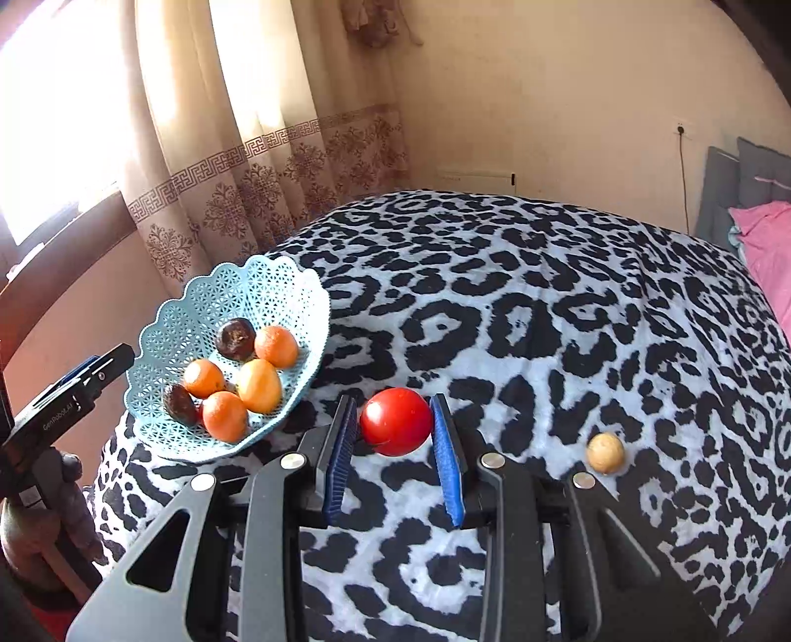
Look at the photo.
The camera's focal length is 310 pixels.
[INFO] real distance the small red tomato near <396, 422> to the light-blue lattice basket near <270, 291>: 9.6 inches
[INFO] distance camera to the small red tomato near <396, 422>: 4.2 inches
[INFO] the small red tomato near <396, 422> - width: 1.1 inches
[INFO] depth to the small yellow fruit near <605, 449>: 5.6 inches
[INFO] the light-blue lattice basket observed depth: 11.8 inches
